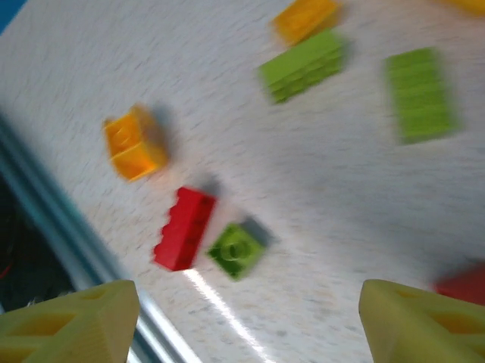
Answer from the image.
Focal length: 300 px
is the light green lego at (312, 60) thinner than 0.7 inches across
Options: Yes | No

No

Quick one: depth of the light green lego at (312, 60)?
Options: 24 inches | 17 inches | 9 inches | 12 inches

9 inches

